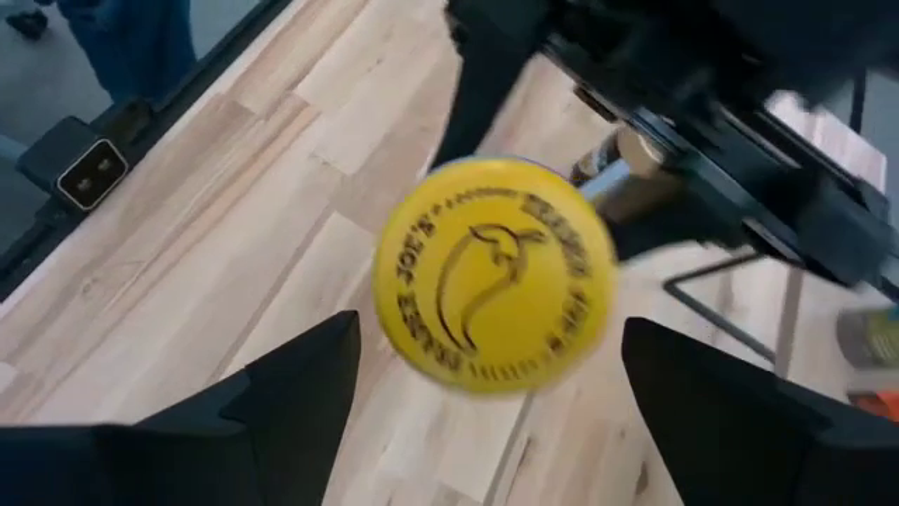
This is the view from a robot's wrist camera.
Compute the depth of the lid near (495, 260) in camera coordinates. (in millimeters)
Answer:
86 millimeters
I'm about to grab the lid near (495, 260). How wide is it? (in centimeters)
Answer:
4.7 centimeters
